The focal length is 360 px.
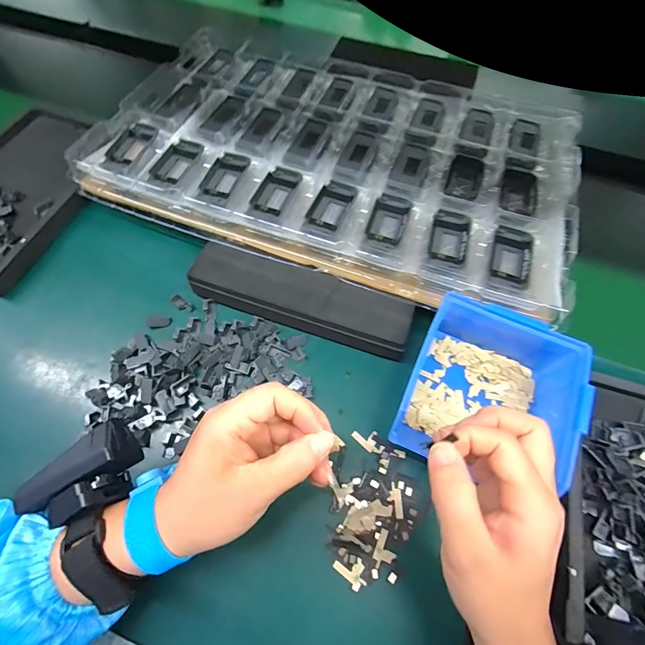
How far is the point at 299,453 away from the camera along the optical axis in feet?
0.683

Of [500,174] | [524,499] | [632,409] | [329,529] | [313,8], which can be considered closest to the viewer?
[524,499]

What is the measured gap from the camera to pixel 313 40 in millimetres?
682

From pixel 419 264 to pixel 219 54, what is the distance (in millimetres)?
403

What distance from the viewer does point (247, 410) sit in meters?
0.212

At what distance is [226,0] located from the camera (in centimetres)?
79.6

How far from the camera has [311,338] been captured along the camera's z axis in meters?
0.363

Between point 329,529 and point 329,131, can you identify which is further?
point 329,131

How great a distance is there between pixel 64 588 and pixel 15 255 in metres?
0.326

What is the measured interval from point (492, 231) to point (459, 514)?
0.872 ft

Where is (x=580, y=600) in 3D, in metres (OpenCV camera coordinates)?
(0.182, 0.196, 0.255)

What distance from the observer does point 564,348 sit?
0.300 m

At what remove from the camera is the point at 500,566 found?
17.5 cm

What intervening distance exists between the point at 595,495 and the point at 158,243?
0.466 m

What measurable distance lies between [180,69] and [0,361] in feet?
1.288

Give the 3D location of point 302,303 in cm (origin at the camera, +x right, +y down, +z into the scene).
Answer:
(-1.9, -1.8, 34.1)

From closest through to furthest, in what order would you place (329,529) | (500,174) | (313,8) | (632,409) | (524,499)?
(524,499)
(329,529)
(632,409)
(500,174)
(313,8)

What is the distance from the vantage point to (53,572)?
0.207 m

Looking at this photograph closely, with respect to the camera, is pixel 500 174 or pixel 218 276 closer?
pixel 218 276

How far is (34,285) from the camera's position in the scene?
0.380 meters

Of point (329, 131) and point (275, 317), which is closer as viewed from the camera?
point (275, 317)

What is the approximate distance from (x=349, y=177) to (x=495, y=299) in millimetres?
193

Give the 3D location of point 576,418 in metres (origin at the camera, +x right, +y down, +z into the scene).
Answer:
(0.189, 0.071, 0.270)
